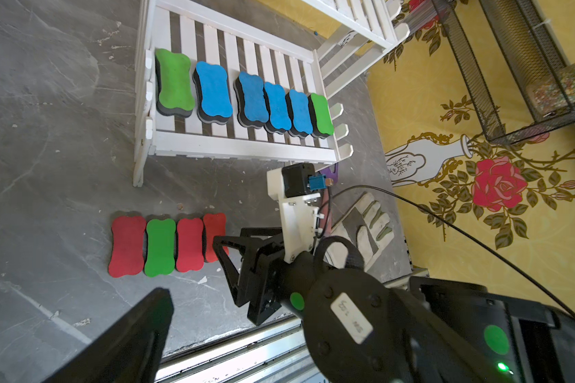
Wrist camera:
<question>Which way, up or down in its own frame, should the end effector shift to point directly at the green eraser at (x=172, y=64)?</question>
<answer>In gripper coordinates, pointing straight at the green eraser at (x=172, y=64) requires the gripper to move up.</answer>
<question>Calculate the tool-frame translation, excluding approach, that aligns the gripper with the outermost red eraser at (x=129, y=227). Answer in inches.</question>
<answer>Go 7.7 inches to the left and 4.4 inches down.</answer>
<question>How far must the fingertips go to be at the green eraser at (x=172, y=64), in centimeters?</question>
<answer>Distance is 25.9 centimeters.</answer>
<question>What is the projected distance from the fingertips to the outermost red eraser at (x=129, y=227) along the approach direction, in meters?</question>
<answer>About 0.180 meters, forward only.</answer>
